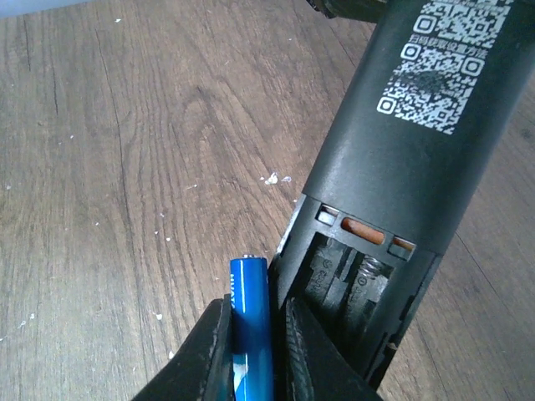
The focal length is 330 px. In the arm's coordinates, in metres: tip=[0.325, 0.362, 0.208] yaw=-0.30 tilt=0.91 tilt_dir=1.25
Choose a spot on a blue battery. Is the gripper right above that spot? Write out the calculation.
Blue battery: pixel (249, 290)
Going straight down, the gripper lands at: (271, 318)
Error right in the image ≈ -0.006 m
Error up in the image ≈ 0.006 m
Image right, in the arm's axes = (cos(yaw), sin(yaw)) = (cos(-0.30), sin(-0.30)) = (0.955, -0.296)
Image up, in the arm's axes = (-sin(yaw), cos(yaw)) = (0.296, 0.955)
Move = error right × image right + error up × image up = -0.006 × (0.955, -0.296) + 0.006 × (0.296, 0.955) = (-0.004, 0.008) m
Goal = tip + move = (0.325, 0.362) + (-0.004, 0.008) = (0.321, 0.370) m
Length of the move = √((-0.004)² + 0.008²) = 0.009 m
Lined up (within 0.02 m)? 0.009 < 0.02, so yes
